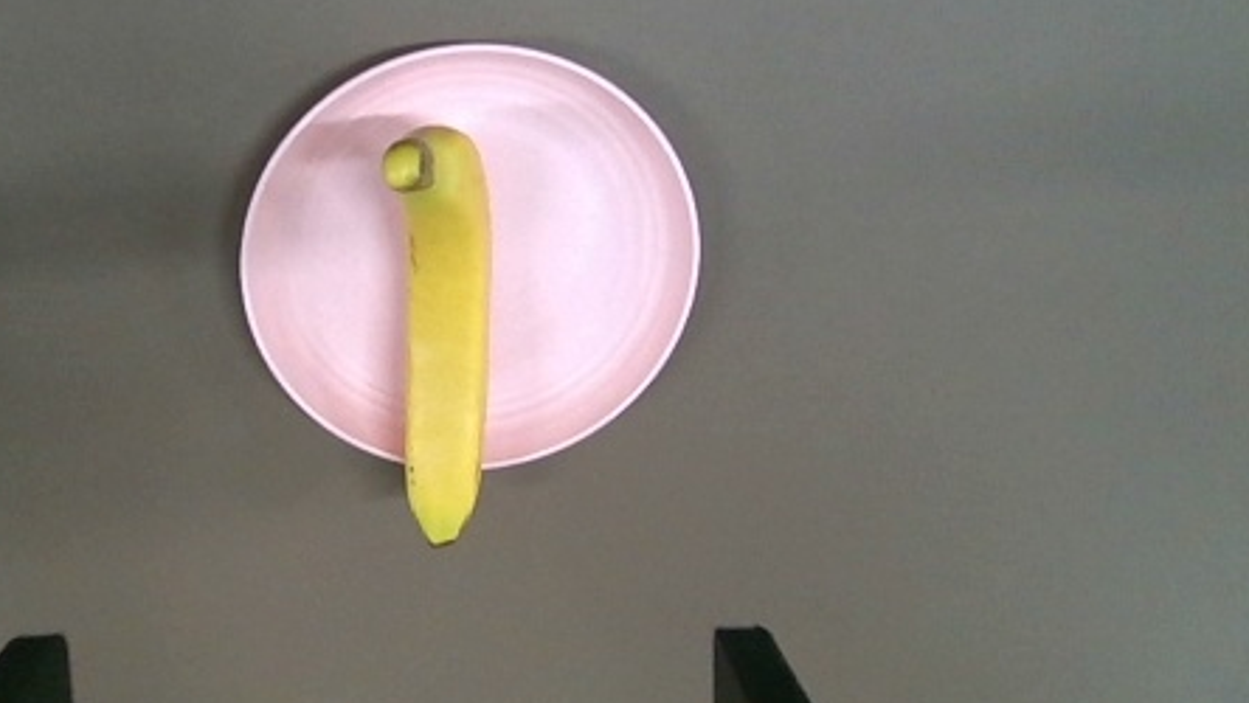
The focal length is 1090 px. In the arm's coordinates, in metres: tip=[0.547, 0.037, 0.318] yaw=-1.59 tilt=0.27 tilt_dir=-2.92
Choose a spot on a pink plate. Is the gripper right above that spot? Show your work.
Pink plate: pixel (592, 212)
Spot straight below the gripper: (381, 122)
Offset right in the image ~ 0.090 m
Offset up in the image ~ -0.044 m
Image right, in the arm's axes = (cos(yaw), sin(yaw)) = (cos(-1.59), sin(-1.59)) = (-0.019, -1.000)
Image up, in the arm's axes = (-sin(yaw), cos(yaw)) = (1.000, -0.019)
Move = offset right * image right + offset up * image up = 0.090 * (-0.019, -1.000) + (-0.044) * (1.000, -0.019) = (-0.046, -0.089) m
New position = tip + move = (0.547, 0.037) + (-0.046, -0.089) = (0.501, -0.052) m
Distance to move = sqrt((-0.046)**2 + (-0.089)**2) = 0.100 m
Lined up (within 0.02 m)? 0.100 >= 0.02, so no
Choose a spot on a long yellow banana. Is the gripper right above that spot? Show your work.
Long yellow banana: pixel (431, 164)
Spot straight below the gripper: (381, 122)
Offset right in the image ~ 0.017 m
Offset up in the image ~ 0.002 m
Image right, in the arm's axes = (cos(yaw), sin(yaw)) = (cos(-1.59), sin(-1.59)) = (-0.019, -1.000)
Image up, in the arm's axes = (-sin(yaw), cos(yaw)) = (1.000, -0.019)
Move = offset right * image right + offset up * image up = 0.017 * (-0.019, -1.000) + 0.002 * (1.000, -0.019) = (0.002, -0.017) m
New position = tip + move = (0.547, 0.037) + (0.002, -0.017) = (0.549, 0.020) m
Distance to move = sqrt(0.002**2 + (-0.017)**2) = 0.017 m
Lined up (within 0.02 m)? 0.017 < 0.02, so yes
